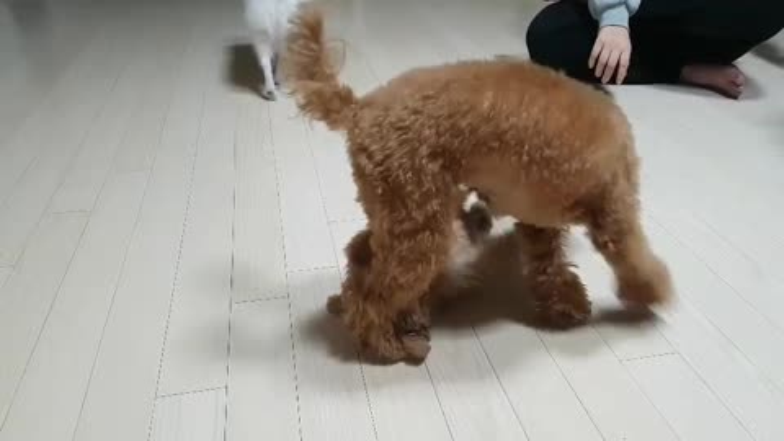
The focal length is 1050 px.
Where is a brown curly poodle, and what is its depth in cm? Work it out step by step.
Pixel: (487, 152)
Endpoints: (298, 103), (667, 270)
Apparent size = √((667 − 298)² + (270 − 103)²) = 405 px
True size ≈ 45.0 cm
Depth = focal length × true size / apparent size = 1050 × 45.0 / 405 = 116.7 cm
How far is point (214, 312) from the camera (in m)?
1.366
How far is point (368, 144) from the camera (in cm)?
115.0
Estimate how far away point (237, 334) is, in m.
1.328
